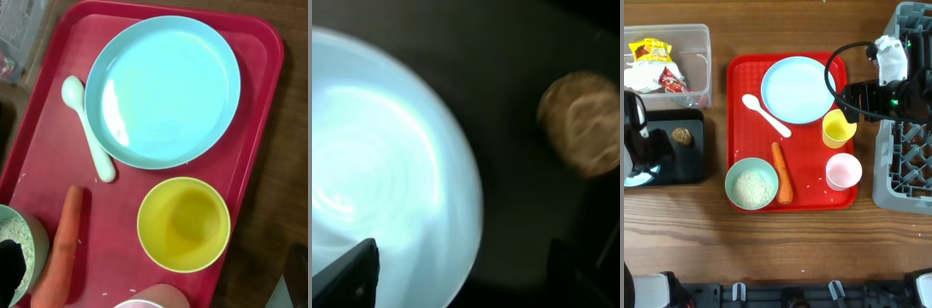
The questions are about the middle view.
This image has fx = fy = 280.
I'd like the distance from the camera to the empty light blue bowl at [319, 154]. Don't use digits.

one hundred thirty-three millimetres

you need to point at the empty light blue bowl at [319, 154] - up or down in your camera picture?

up

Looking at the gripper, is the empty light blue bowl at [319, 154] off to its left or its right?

left

